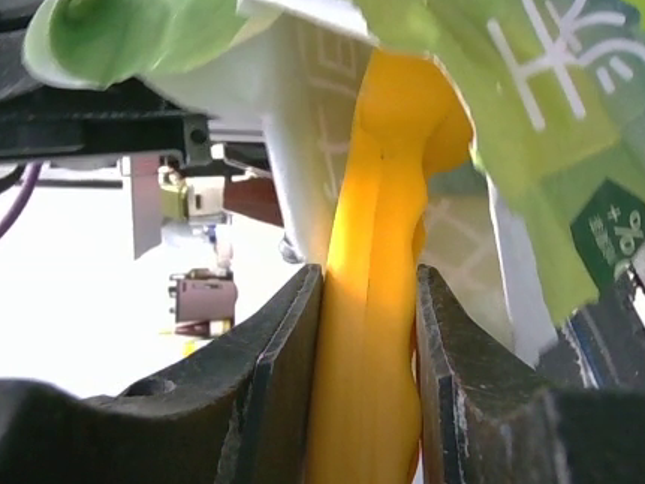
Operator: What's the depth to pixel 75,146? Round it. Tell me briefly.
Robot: Pixel 75,146 sits 9 in from the camera.
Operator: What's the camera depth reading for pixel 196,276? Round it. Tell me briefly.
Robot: In this image, the depth of pixel 196,276 is roughly 107 in.
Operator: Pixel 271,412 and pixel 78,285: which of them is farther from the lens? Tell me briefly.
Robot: As for pixel 271,412 and pixel 78,285, the farther away is pixel 78,285.
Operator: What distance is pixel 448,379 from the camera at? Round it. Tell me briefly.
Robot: In this image, the depth of pixel 448,379 is roughly 3 in.
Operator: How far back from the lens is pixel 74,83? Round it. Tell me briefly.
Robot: Looking through the camera, pixel 74,83 is about 6 in away.
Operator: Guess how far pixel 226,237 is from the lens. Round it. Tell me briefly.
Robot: Pixel 226,237 is at a depth of 113 in.
